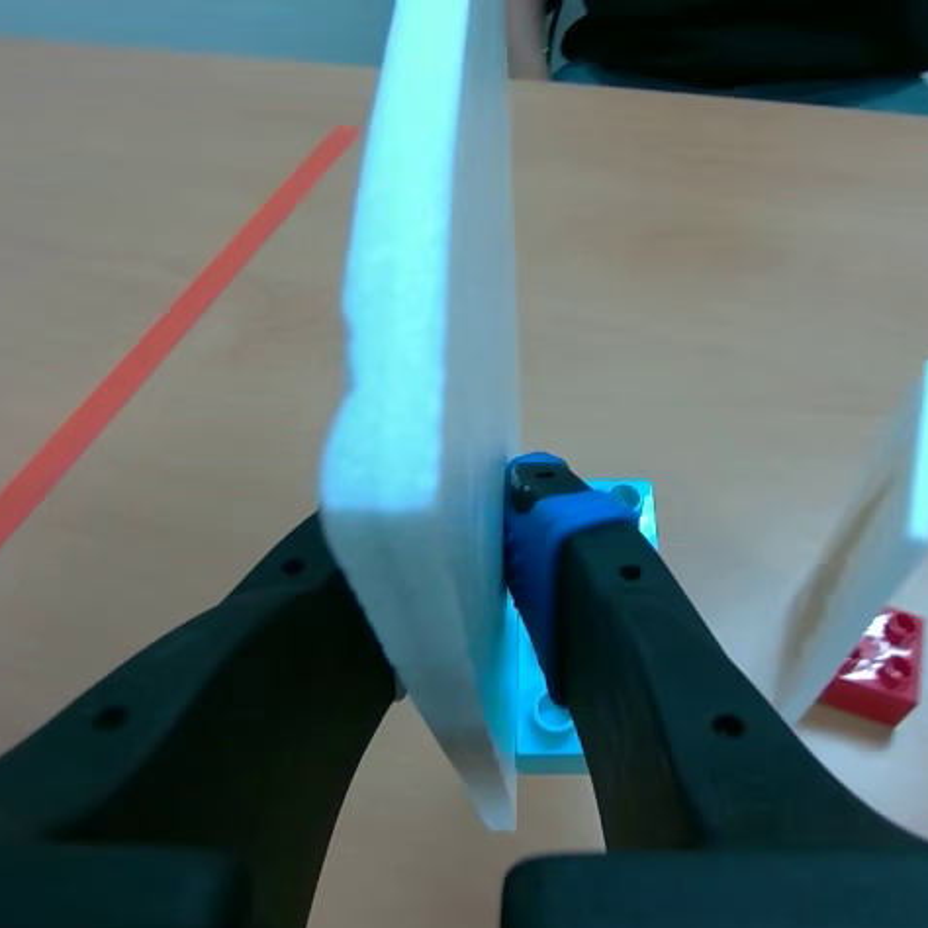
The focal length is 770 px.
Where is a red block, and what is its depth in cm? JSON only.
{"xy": [874, 686], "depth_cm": 24.0}
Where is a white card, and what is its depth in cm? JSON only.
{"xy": [421, 439], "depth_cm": 5.5}
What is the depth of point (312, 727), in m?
0.088
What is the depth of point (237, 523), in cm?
30.7
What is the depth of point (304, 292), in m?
0.402
